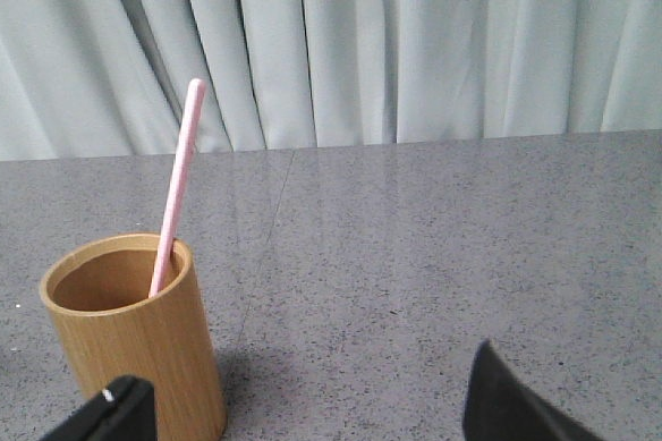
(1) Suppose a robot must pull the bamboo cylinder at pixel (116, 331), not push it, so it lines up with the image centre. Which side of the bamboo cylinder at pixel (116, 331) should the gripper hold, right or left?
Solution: Right
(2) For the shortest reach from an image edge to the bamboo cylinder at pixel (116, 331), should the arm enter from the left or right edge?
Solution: Left
